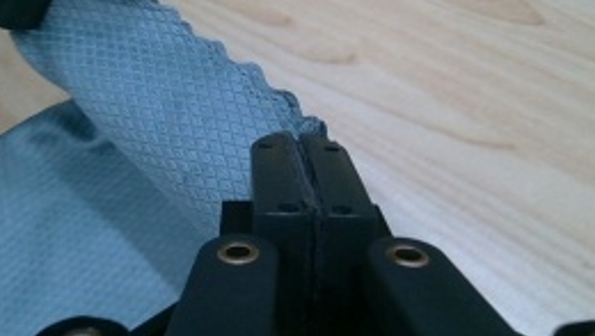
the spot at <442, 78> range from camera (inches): 7.5
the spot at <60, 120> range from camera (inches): 6.8
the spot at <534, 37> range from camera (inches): 7.9
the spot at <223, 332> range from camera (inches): 2.2
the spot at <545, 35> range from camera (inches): 7.9
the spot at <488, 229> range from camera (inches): 6.3
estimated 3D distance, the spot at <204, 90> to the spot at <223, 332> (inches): 3.2
